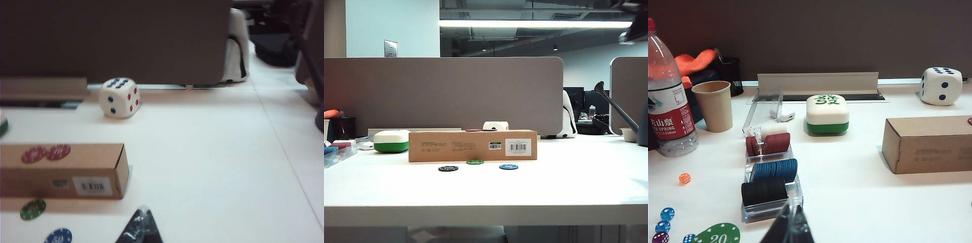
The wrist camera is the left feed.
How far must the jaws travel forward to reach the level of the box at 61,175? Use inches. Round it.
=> about 8 in
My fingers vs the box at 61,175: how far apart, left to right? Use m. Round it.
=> left by 0.16 m
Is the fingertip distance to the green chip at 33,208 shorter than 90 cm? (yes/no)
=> yes
